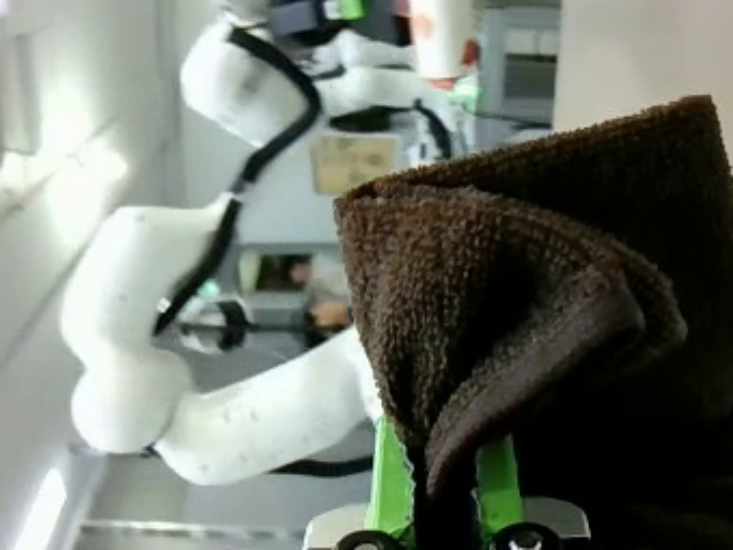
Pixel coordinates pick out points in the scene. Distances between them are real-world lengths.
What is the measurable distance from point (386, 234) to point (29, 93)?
3.604m

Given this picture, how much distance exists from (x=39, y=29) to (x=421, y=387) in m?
3.741

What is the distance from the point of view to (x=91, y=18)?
12.841 feet

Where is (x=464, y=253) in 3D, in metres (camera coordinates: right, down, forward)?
(0.015, -0.003, 0.120)

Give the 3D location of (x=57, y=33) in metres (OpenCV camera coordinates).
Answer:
(-1.525, -1.150, 3.501)

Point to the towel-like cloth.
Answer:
(568, 294)

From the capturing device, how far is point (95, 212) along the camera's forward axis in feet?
13.736

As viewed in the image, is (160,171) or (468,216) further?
(160,171)

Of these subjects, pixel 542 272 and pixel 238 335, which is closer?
pixel 542 272

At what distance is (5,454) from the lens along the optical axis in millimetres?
3051

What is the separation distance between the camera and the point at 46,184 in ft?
11.623

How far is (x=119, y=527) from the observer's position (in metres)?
3.641

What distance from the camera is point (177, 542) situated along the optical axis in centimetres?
360.8

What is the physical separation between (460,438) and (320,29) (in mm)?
650

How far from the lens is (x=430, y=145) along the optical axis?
2.657 m

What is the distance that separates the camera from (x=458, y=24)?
56.5 centimetres

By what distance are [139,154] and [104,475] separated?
200.7cm

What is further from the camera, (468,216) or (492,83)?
(492,83)
